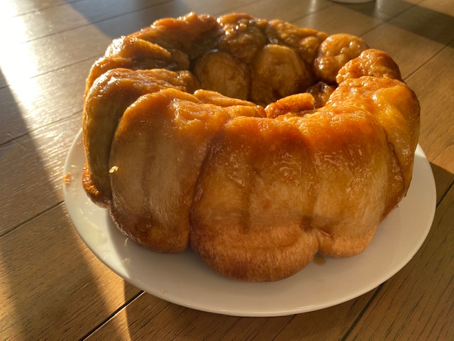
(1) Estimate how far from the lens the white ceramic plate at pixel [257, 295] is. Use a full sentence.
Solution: The z-distance from the camera to the white ceramic plate at pixel [257, 295] is 46.6 cm.
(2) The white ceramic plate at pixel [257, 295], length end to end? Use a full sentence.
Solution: The object referred to as the white ceramic plate at pixel [257, 295] is roughly 24.5 cm long.
